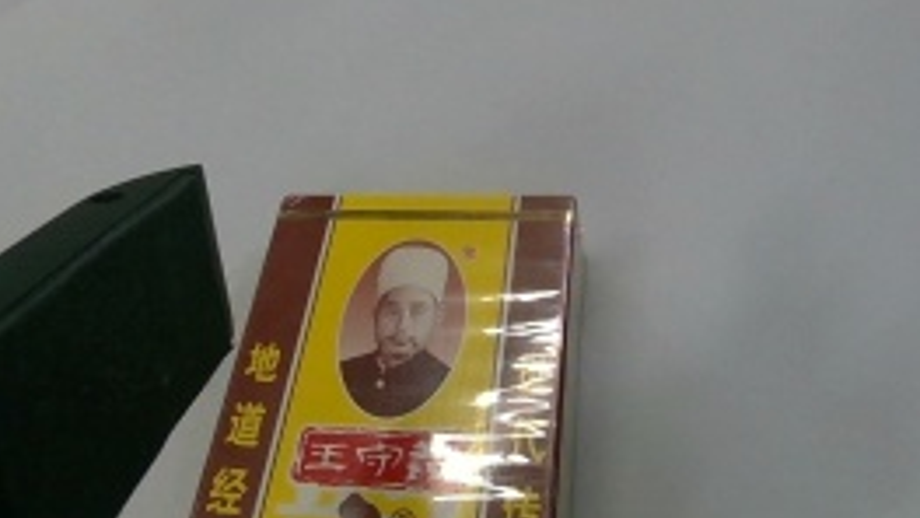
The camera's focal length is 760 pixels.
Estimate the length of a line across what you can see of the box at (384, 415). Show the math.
Physical size ≈ 5.7 cm
Opposite edges: (225, 408), (564, 424)
Size in pixels = √((564 − 225)² + (424 − 408)²) = 339 px
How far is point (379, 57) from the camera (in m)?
0.202
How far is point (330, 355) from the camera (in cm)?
13.1
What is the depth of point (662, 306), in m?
0.155
